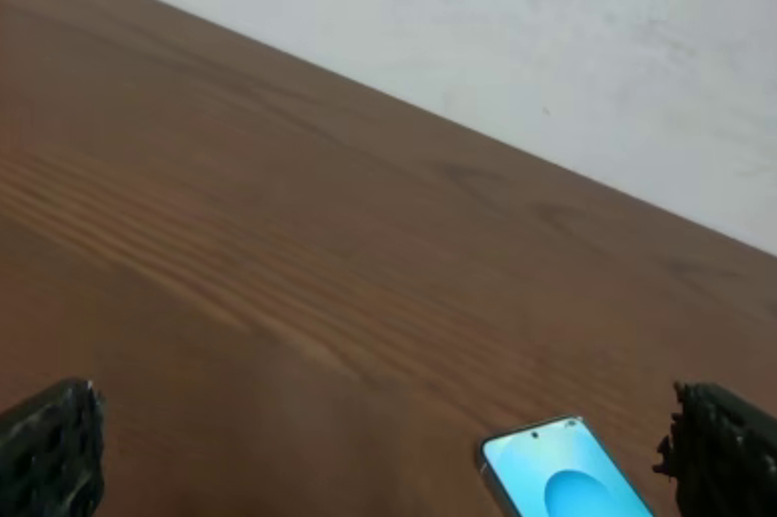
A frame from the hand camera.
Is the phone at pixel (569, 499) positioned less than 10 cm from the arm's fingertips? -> No
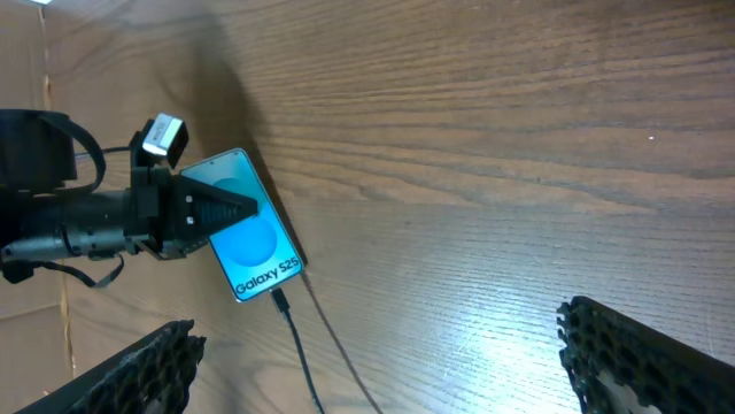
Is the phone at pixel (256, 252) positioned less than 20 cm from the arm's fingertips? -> No
